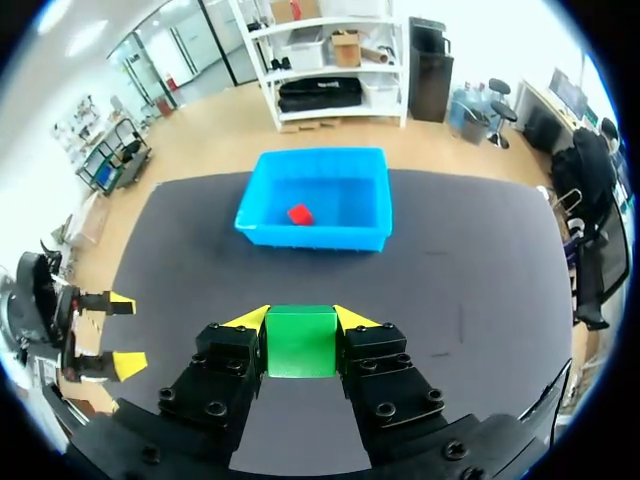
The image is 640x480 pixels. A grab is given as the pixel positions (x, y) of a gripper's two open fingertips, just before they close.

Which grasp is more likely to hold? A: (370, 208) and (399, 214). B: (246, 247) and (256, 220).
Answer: A

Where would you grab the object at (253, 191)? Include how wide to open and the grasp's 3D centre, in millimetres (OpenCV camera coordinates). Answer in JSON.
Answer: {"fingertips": [[287, 253], [295, 223]], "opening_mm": 50, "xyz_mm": [-26, 7, 316]}

